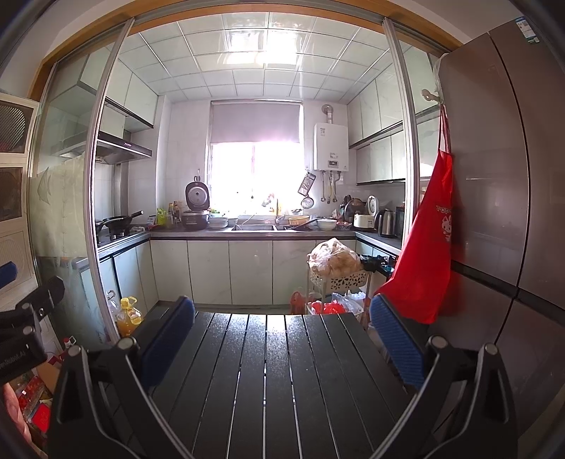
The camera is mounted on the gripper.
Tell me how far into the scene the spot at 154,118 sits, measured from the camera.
209.2 cm
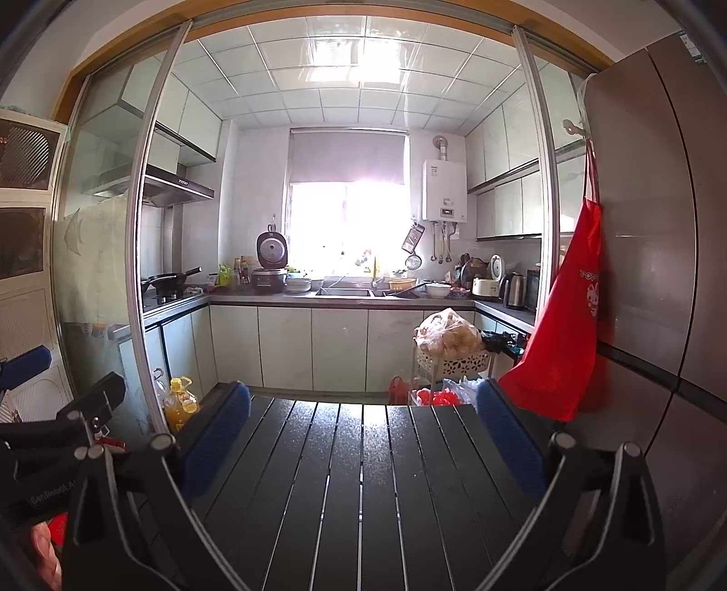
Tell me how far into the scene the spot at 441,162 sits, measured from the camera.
237.0 cm
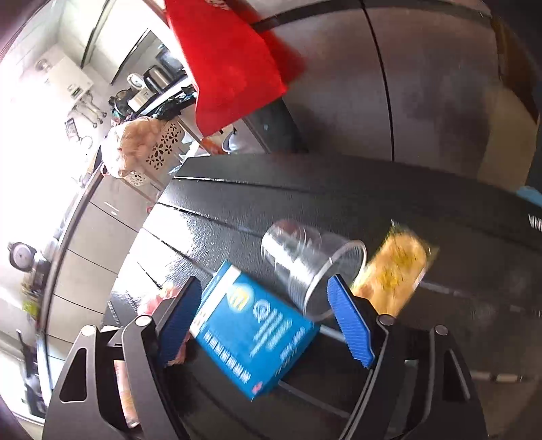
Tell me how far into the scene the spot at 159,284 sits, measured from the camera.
33.8 cm
